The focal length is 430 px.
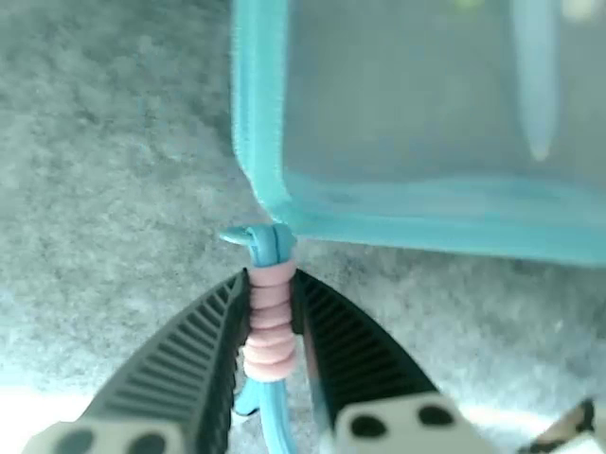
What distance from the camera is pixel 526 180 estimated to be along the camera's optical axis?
0.503 feet

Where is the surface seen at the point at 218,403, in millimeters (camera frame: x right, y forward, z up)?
(-17, 88, -35)

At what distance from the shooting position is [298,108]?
141mm

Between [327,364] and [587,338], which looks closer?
[327,364]

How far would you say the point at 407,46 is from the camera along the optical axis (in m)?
0.135

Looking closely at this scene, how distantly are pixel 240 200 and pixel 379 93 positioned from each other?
0.062 metres

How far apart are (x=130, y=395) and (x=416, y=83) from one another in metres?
0.121

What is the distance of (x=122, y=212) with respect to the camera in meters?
0.159

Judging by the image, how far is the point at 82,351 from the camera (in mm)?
188

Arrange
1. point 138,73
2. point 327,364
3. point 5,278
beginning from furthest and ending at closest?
point 5,278 → point 138,73 → point 327,364

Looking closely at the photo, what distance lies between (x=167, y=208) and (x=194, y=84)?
46 millimetres

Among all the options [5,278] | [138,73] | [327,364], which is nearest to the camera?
[327,364]

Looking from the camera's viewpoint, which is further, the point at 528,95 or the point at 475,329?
the point at 475,329

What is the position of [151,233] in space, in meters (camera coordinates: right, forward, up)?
(-0.058, 0.163, -0.001)

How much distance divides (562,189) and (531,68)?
1.79 inches

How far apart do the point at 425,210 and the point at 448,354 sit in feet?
0.245

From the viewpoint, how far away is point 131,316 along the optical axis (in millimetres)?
180

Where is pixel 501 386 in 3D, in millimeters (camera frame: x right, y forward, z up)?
(94, 203, -74)

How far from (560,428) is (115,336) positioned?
21.4 centimetres

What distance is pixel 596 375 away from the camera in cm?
20.2

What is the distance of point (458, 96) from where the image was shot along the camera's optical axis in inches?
5.61

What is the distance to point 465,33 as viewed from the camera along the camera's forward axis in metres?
0.134

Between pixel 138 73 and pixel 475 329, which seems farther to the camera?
pixel 475 329
